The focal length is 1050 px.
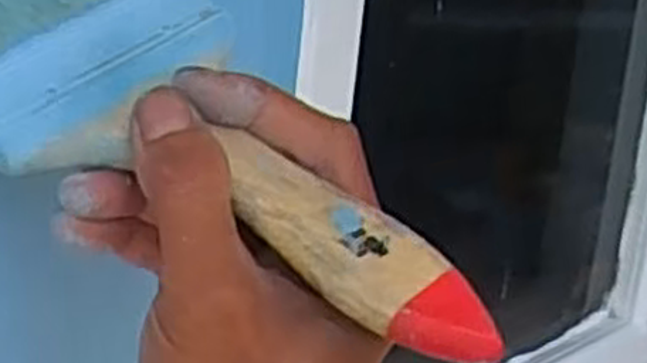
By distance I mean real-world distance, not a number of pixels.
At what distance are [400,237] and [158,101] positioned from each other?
2.92 inches

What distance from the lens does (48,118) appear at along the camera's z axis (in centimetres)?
29.1

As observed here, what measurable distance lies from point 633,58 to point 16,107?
2.357ft

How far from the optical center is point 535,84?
98.3 cm

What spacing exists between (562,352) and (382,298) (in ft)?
2.014

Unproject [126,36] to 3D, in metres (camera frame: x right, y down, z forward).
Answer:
(-0.060, -0.045, 0.319)

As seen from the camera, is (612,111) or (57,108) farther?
(612,111)

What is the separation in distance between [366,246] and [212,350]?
48 mm

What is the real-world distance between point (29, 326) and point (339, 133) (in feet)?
0.524

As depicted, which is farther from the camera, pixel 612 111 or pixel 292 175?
pixel 612 111

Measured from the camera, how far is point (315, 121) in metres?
0.291

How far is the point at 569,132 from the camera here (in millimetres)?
980

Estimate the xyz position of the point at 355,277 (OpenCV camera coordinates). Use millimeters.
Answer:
(8, 24, 263)

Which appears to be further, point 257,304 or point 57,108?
point 57,108

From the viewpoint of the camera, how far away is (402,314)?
0.259m

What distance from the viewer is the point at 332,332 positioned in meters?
0.276

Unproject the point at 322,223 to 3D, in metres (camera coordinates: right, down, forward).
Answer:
(0.000, 0.011, 0.274)

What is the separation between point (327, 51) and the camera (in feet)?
1.692

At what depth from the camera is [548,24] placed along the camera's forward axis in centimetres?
96.4

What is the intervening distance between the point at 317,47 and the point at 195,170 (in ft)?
0.818

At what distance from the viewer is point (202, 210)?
0.875 ft

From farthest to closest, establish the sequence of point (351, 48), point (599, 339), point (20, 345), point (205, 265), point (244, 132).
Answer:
point (599, 339), point (351, 48), point (20, 345), point (244, 132), point (205, 265)

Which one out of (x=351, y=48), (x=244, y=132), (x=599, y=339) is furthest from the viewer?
(x=599, y=339)
